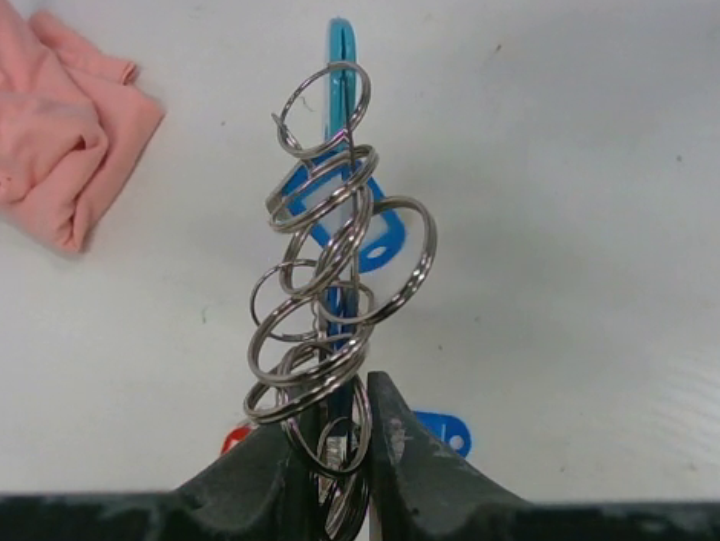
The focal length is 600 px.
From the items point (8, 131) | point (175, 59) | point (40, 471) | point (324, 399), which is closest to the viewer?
point (324, 399)

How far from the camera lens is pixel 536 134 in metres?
0.285

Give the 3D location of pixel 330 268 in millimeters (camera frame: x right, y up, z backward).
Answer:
(-6, 0, -123)

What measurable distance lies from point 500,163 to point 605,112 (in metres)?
0.051

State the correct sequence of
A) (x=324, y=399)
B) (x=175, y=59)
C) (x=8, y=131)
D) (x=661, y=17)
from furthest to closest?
(x=175, y=59) → (x=8, y=131) → (x=661, y=17) → (x=324, y=399)

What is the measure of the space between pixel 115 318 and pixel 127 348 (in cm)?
2.4

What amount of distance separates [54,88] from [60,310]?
15.9 cm

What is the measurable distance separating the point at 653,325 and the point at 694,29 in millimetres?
138

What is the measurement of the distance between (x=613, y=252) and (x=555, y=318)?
3.6cm

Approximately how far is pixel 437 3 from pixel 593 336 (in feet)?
0.675

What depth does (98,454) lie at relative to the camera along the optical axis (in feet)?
1.055

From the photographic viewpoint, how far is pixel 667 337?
0.755ft

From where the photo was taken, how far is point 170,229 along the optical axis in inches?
14.18

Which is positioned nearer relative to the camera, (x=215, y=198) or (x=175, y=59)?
(x=215, y=198)

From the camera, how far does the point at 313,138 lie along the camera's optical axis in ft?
1.116

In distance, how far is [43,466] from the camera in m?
0.334

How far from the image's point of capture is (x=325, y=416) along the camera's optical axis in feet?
0.380

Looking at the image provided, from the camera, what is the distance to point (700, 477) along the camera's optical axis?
20.9 cm

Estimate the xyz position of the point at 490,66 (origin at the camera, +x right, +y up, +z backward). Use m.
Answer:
(0.066, 0.103, -0.308)

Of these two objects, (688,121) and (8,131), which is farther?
(8,131)

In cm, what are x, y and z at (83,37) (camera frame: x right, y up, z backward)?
(-21.3, 17.9, -46.4)

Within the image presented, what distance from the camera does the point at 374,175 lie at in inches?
12.33

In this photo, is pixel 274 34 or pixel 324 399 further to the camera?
pixel 274 34
